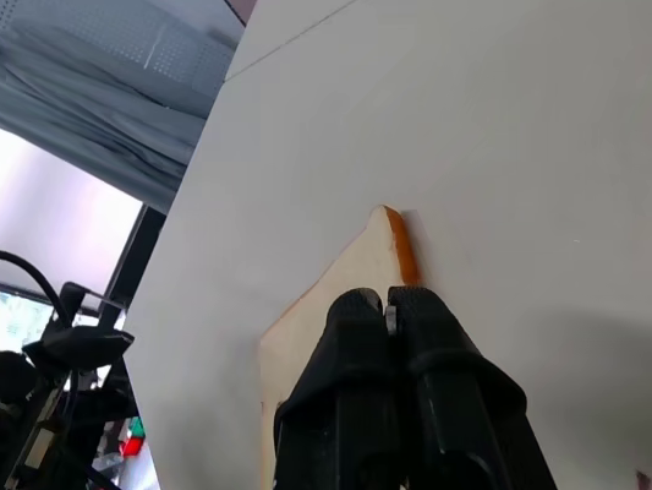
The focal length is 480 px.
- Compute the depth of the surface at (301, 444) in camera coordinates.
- ~61 mm.
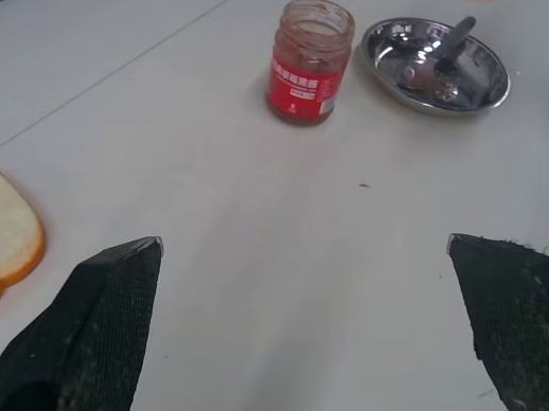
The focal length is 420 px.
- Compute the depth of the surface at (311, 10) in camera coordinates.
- ~299 mm.
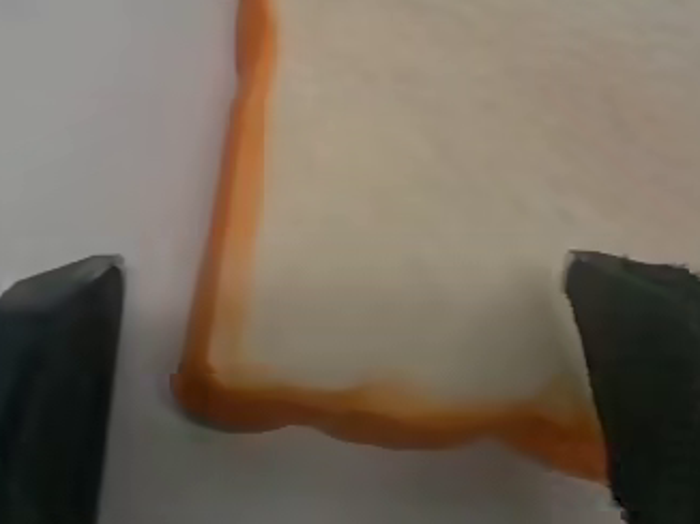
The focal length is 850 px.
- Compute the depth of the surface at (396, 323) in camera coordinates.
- ~108 mm.
